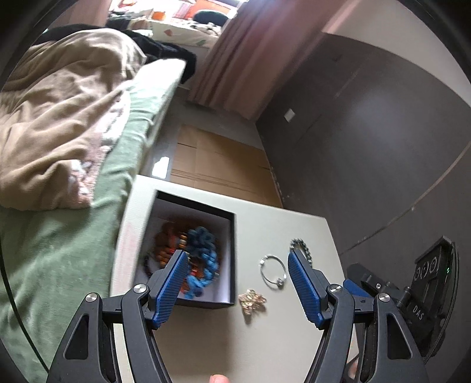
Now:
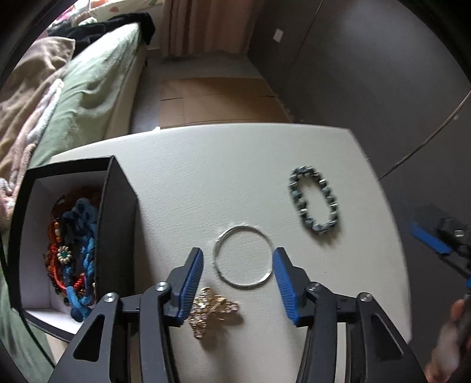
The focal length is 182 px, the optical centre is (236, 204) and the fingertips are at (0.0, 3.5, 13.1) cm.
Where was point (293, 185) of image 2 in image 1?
[292, 248]
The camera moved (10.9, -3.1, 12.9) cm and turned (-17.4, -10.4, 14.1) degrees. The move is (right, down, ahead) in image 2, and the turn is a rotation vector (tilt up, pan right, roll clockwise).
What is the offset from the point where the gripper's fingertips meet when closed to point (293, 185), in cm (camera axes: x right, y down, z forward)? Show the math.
Match in image 1: (292, 248)
Lens distortion: too large to triangulate
Estimated depth ≈ 16.8 cm
Right of the camera ≈ 5.5 cm
Down from the camera ≈ -1.8 cm
Offset = (right, down, depth) - fingertips = (5.5, -1.8, 16.8) - (0.0, 3.5, 13.1) = (5.5, -5.3, 3.7) cm
Would the fingertips close on that exact spot? no
